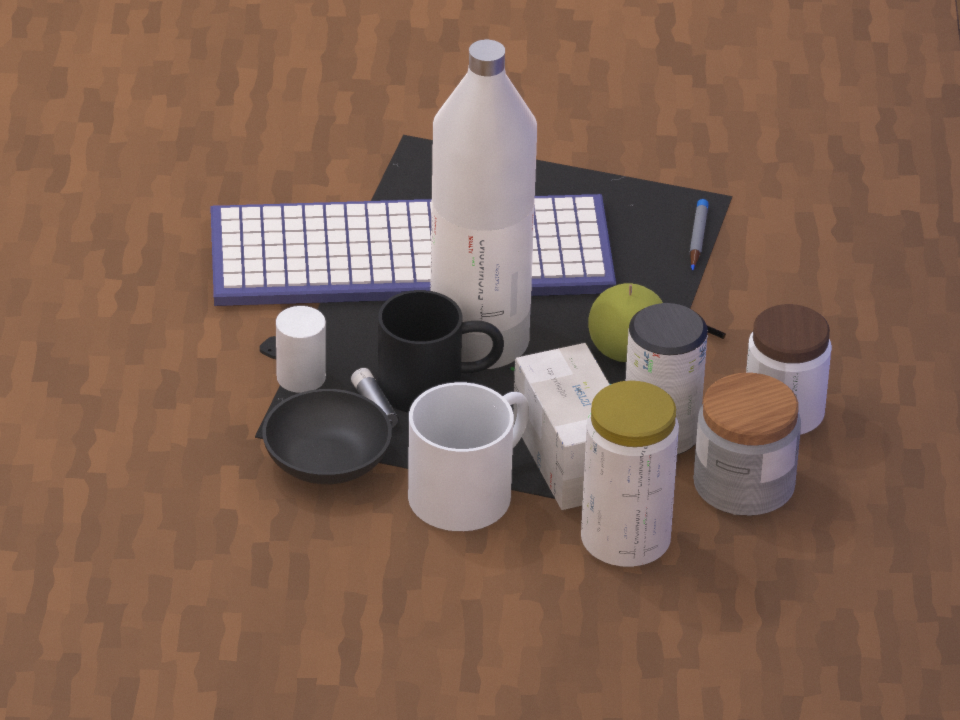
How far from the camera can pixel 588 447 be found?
10.328ft

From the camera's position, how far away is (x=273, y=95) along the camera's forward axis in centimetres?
369.0

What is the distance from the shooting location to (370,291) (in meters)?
3.449

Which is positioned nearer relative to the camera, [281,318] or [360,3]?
[281,318]

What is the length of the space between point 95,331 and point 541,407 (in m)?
0.431

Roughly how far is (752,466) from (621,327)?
21.3 centimetres

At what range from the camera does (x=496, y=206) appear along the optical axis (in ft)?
10.742

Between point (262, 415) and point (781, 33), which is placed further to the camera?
point (781, 33)

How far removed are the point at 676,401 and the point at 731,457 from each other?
0.082 metres

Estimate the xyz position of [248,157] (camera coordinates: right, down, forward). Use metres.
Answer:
(-0.215, -0.188, 3.616)

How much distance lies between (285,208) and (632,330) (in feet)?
1.409

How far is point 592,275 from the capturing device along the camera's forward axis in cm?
346.8

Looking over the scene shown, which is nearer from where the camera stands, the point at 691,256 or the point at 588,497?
the point at 588,497

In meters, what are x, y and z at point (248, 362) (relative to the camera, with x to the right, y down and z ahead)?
(-0.202, 0.002, 3.394)

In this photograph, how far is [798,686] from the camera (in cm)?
310.5

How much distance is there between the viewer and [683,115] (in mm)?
3680

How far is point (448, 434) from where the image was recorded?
327.2 centimetres

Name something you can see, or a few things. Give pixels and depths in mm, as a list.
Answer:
- bottle [485, 204]: 3271 mm
- keyboard [385, 250]: 3486 mm
